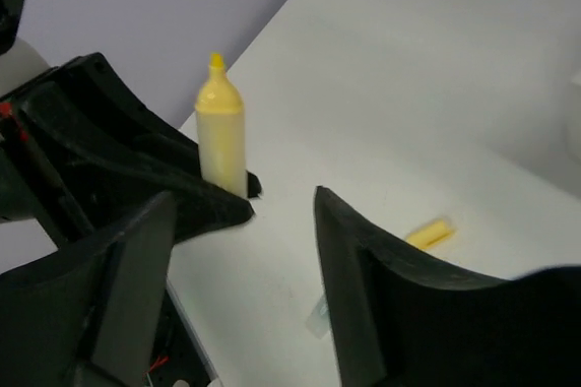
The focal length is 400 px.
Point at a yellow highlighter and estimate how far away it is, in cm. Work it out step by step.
Pixel: (218, 107)
Edge pixels: (217, 54), (222, 188)
Span in the image = sqrt((222 - 217)**2 + (188 - 54)**2) = 134 px
Real span ~ 6.8 cm
Depth = focal length * real span / span in the image = 400 * 6.8 / 134 = 20.3 cm
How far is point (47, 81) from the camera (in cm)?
19.6
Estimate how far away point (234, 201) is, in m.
0.211
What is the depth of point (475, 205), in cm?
37.9
